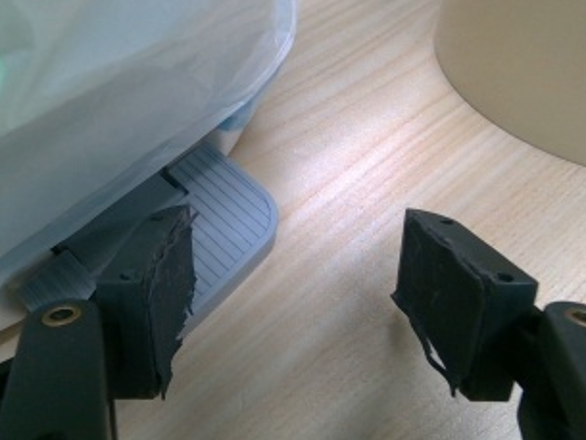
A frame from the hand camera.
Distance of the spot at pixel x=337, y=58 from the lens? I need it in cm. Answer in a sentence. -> Seen from the camera, the spot at pixel x=337, y=58 lies at a depth of 17.5 centimetres.
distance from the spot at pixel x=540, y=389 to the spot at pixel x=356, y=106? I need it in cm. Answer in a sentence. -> Between the spot at pixel x=540, y=389 and the spot at pixel x=356, y=106, the distance is 11.7 centimetres.
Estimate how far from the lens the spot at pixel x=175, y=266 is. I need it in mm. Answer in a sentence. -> The estimated depth of the spot at pixel x=175, y=266 from the camera is 82 millimetres.
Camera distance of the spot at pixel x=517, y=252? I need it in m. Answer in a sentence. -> In camera coordinates, the spot at pixel x=517, y=252 has a depth of 0.124 metres.
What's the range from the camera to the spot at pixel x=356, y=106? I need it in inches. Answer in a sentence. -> The depth of the spot at pixel x=356, y=106 is 6.2 inches.
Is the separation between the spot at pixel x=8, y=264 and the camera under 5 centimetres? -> No.
